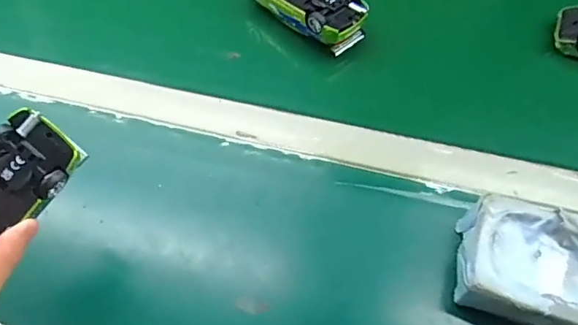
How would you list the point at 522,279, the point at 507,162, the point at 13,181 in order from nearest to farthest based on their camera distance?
the point at 13,181, the point at 522,279, the point at 507,162

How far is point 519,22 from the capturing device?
1.883 feet

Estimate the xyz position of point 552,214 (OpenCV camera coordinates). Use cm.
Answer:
(17.9, 3.8, 39.7)

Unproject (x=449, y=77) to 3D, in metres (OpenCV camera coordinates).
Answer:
(0.178, -0.096, 0.642)

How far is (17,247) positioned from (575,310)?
352 mm

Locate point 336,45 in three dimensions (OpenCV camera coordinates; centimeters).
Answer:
(4.1, -11.0, 51.1)

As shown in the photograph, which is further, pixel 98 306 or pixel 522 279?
pixel 98 306

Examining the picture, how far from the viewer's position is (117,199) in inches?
24.82

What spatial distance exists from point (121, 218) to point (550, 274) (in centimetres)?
46.5

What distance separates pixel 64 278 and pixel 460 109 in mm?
523

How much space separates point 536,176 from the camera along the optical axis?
1.472 feet

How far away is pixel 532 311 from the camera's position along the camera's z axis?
1.179ft

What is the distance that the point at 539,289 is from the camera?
0.378 m

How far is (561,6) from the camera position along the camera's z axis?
0.548 m

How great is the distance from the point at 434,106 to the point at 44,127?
0.486 metres

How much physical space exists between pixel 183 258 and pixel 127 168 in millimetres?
137

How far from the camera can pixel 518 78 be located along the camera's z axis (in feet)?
1.865

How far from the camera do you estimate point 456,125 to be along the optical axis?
25.49 inches

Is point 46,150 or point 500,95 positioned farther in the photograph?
point 500,95

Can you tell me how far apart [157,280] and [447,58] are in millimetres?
440

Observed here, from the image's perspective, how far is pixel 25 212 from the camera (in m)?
0.293

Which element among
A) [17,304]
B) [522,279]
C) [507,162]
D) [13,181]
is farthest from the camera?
[17,304]

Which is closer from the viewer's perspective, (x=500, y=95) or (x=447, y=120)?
(x=500, y=95)
